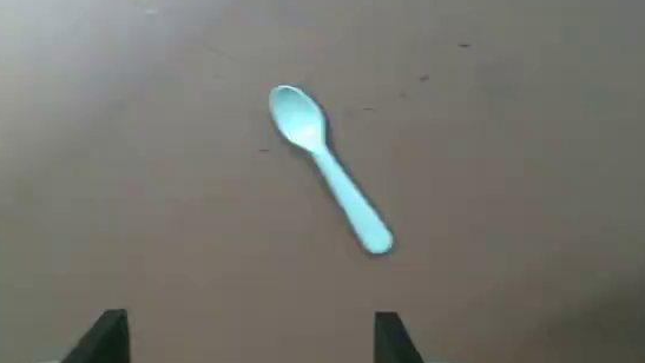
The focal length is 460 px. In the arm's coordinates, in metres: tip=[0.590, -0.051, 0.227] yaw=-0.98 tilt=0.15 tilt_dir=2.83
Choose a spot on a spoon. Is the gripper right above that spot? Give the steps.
Spoon: at (327, 169)
Going straight down, the gripper lands at: (301, 172)
Offset right in the picture: about 0.020 m
Offset up in the picture: about 0.005 m
Picture right, in the arm's axes = (cos(yaw), sin(yaw)) = (cos(-0.98), sin(-0.98)) = (0.557, -0.830)
Picture up, in the arm's axes = (-sin(yaw), cos(yaw)) = (0.830, 0.557)
Move = offset right * picture right + offset up * picture up = 0.020 * (0.557, -0.830) + 0.005 * (0.830, 0.557) = (0.015, -0.014) m
New position = tip + move = (0.590, -0.051) + (0.015, -0.014) = (0.605, -0.065) m
Distance to move = sqrt(0.015^2 + (-0.014)^2) = 0.021 m
Lined up (within 0.02 m)? 0.021 >= 0.02, so no
